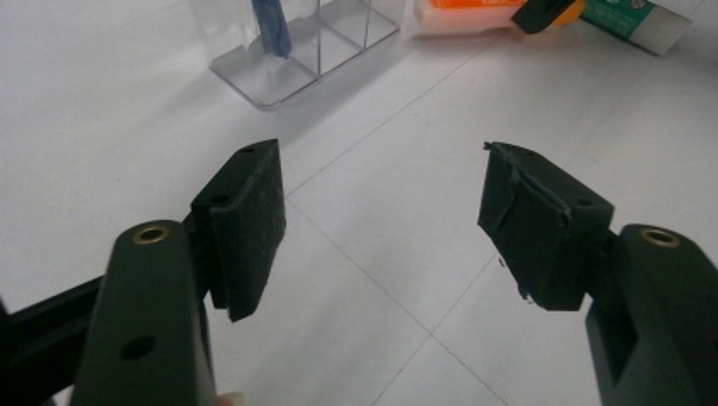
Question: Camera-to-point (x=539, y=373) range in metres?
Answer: roughly 0.147 m

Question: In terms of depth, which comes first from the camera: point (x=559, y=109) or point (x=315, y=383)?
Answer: point (x=315, y=383)

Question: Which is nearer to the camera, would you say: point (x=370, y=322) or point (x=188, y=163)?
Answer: point (x=370, y=322)

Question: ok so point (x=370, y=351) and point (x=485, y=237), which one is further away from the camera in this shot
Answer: point (x=485, y=237)

